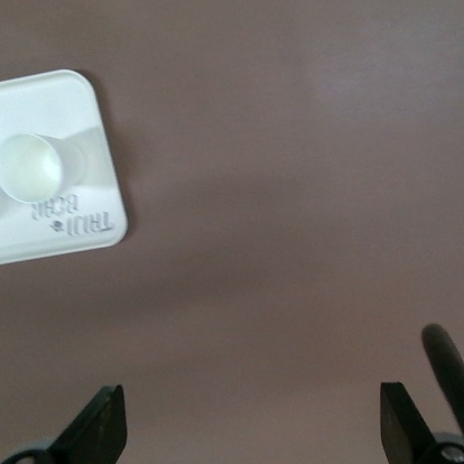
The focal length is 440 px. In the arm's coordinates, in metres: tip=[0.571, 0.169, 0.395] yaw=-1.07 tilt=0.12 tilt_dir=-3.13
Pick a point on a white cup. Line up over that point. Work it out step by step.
White cup: at (37, 167)
Going straight down, the gripper lands at: (286, 208)
Error right in the image ≈ -0.285 m
Error up in the image ≈ 0.059 m
Image right, in the arm's axes = (cos(yaw), sin(yaw)) = (cos(-1.07), sin(-1.07)) = (0.480, -0.877)
Image up, in the arm's axes = (-sin(yaw), cos(yaw)) = (0.877, 0.480)
Move = error right × image right + error up × image up = -0.285 × (0.480, -0.877) + 0.059 × (0.877, 0.480) = (-0.085, 0.278) m
New position = tip + move = (0.571, 0.169) + (-0.085, 0.278) = (0.486, 0.447) m
Distance to move = √((-0.085)² + 0.278²) = 0.291 m
Already lined up (within 0.02 m)? 0.291 ≥ 0.02, so no
